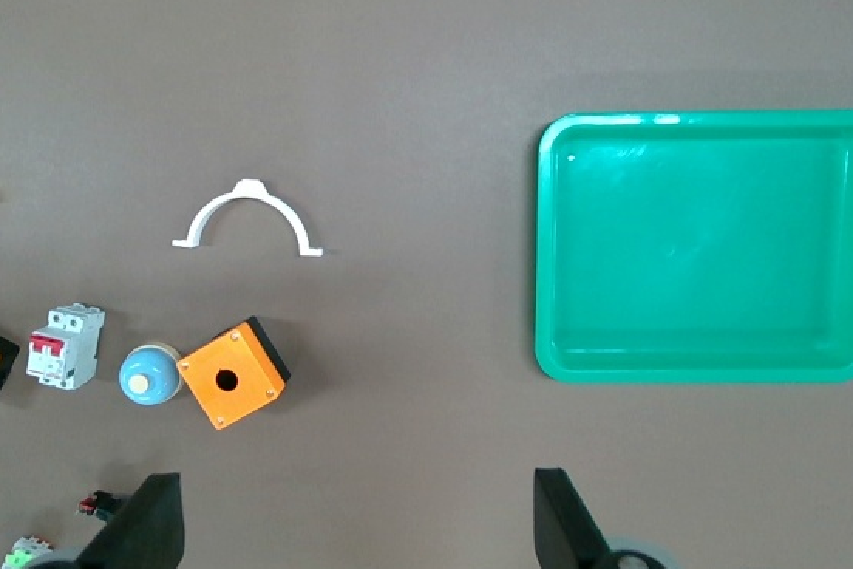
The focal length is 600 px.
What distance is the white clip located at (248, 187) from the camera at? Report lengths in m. Its depth is about 0.596 m.
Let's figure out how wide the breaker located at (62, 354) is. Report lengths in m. 0.065 m or so.
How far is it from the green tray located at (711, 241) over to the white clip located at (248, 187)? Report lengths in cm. It comes to 46.7 cm.
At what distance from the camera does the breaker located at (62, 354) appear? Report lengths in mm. 568 mm, roughly.
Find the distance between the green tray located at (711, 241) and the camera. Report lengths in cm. 59.6 cm, roughly.
